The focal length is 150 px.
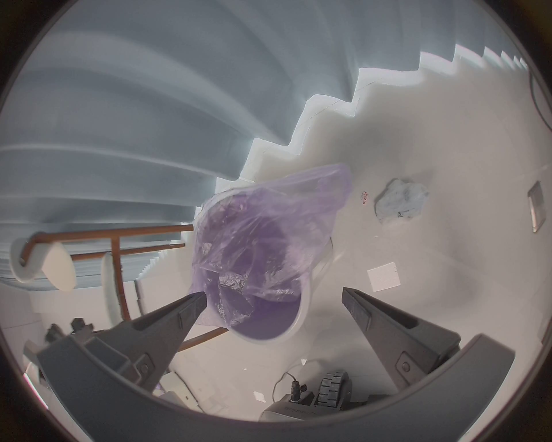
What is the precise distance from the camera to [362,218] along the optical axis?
0.317 m

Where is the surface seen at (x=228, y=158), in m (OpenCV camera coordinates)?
(-0.145, -0.198, 0.437)

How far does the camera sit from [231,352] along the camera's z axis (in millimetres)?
496

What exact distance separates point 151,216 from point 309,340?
633mm

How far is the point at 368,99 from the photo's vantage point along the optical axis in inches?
11.26

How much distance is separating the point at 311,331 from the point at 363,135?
53.6 centimetres

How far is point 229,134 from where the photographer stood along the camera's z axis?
390 mm

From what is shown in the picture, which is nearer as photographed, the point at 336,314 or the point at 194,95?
the point at 194,95

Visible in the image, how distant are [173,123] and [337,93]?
0.410 meters

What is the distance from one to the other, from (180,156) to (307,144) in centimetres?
35.3

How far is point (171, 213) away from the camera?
0.477 meters

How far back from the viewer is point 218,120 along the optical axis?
34.3 cm

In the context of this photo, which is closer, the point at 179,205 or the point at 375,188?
the point at 375,188

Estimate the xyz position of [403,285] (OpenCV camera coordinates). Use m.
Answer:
(0.282, 0.141, 0.247)

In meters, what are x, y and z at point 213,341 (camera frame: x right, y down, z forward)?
(-0.302, 0.586, 0.573)

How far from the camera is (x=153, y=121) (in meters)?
0.230

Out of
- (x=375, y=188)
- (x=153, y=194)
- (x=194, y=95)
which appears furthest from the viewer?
(x=153, y=194)

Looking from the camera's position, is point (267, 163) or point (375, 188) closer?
point (375, 188)

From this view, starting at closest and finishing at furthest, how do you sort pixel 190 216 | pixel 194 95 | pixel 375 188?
1. pixel 194 95
2. pixel 375 188
3. pixel 190 216

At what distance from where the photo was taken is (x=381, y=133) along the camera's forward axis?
280 millimetres

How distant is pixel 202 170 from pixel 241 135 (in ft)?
0.531

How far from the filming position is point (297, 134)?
0.420 m

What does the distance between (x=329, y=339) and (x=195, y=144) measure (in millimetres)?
628
